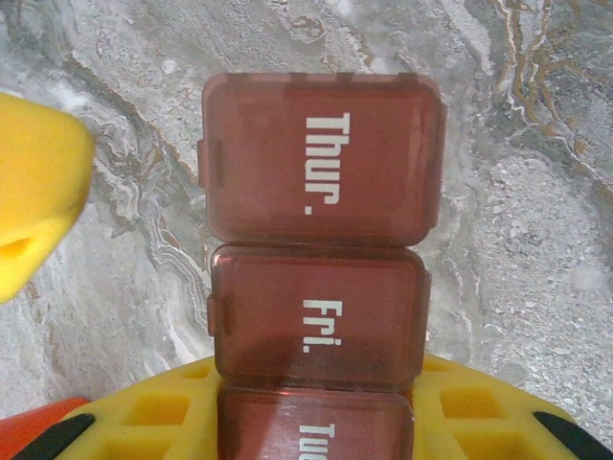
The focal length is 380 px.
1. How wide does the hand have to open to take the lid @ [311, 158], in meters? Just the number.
0.027
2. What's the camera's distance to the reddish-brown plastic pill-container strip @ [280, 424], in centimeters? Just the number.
7.0
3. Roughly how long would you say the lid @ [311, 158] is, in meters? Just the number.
0.041
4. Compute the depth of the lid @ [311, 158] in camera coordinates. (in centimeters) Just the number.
6.1
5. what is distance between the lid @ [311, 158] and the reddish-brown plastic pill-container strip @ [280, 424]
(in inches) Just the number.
2.0
